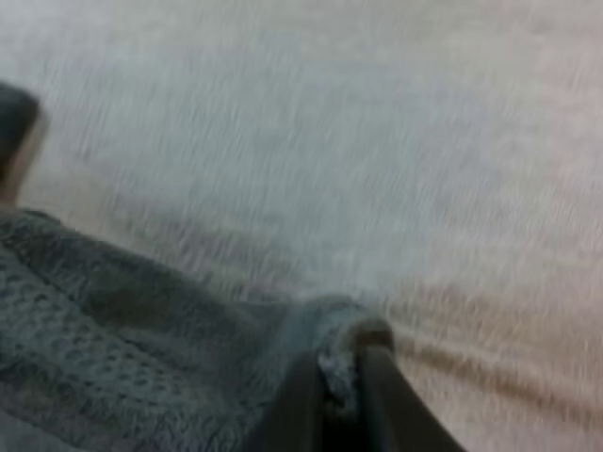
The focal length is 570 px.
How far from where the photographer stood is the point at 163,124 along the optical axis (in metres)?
0.47

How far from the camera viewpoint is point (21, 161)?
0.50 m

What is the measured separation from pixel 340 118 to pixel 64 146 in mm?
238

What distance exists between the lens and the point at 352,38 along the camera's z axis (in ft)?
1.48

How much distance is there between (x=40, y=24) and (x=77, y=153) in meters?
0.14

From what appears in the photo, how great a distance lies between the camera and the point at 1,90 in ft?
1.69

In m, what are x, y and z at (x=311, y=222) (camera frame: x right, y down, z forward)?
(0.002, -0.009, 0.423)

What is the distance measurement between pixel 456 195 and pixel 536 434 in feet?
0.53

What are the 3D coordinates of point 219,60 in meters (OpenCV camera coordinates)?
(-0.073, -0.143, 0.474)

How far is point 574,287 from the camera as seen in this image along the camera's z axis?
0.37 meters

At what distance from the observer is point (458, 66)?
1.389 ft

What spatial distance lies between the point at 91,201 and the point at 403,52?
0.901 ft

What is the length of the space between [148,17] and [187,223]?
0.19 metres

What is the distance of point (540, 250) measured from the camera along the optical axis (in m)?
0.38

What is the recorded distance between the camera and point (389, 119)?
0.43 meters

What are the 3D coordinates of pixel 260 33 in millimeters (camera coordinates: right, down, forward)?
(-39, -165, 471)

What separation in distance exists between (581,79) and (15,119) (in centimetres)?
45.7

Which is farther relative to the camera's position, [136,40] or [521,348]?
[136,40]

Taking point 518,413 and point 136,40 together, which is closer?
point 518,413

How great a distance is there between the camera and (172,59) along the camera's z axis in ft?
1.59
